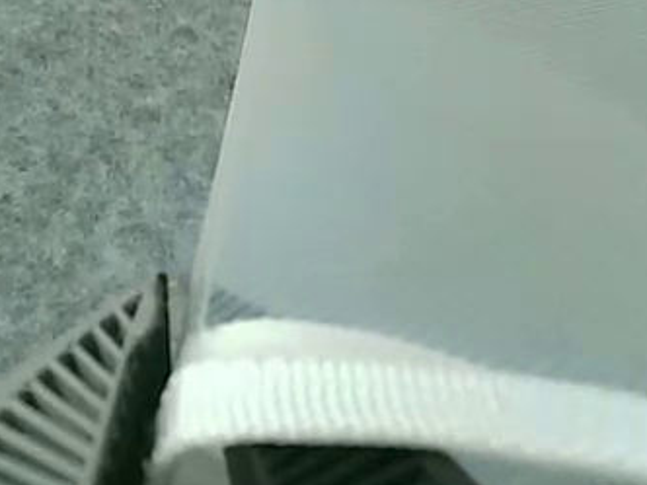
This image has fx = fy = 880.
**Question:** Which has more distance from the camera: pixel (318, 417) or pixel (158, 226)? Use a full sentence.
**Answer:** Of pixel (158, 226) and pixel (318, 417), the one farther from the camera is pixel (158, 226).

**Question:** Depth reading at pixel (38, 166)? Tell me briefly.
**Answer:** Pixel (38, 166) lies at roughly 10.1 inches from the camera.

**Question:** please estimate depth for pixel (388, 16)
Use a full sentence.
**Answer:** The estimated depth of pixel (388, 16) from the camera is 8.1 inches.

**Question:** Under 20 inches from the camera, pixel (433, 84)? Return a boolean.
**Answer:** True

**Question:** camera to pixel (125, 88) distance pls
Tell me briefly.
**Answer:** In camera coordinates, pixel (125, 88) has a depth of 10.4 inches.

